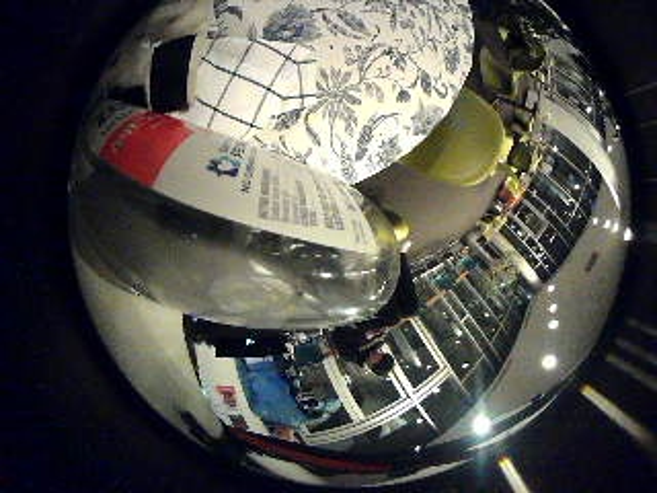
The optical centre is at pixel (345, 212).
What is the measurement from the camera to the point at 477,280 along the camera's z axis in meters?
2.91

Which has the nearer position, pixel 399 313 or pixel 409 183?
pixel 399 313

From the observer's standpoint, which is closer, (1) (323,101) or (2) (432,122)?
(1) (323,101)

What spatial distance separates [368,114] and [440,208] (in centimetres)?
280.6

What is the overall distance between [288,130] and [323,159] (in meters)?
0.09

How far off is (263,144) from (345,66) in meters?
0.19

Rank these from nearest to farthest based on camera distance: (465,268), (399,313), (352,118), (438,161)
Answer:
(352,118)
(438,161)
(399,313)
(465,268)

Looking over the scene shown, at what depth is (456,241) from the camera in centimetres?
418.7

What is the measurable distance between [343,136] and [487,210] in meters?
6.18

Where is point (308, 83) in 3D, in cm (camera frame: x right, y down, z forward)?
(-6.3, -18.9, 19.4)

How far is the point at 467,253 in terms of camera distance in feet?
12.51

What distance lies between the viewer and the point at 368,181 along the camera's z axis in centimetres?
149.2

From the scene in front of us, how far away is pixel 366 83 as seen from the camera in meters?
0.23

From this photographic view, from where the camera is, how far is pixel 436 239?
3446mm

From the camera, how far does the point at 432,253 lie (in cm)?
345.8

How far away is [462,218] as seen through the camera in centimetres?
346.9

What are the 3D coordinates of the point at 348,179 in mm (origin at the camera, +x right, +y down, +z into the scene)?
(-4, -59, 345)

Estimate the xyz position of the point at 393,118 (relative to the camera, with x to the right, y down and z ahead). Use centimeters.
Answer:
(9.2, -18.6, 29.4)

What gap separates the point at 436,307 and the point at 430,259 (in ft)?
3.96

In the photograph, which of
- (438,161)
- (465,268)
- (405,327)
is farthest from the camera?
(465,268)

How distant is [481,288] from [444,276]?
1.09m

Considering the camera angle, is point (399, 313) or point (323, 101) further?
point (399, 313)

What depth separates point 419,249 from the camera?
330.9 cm
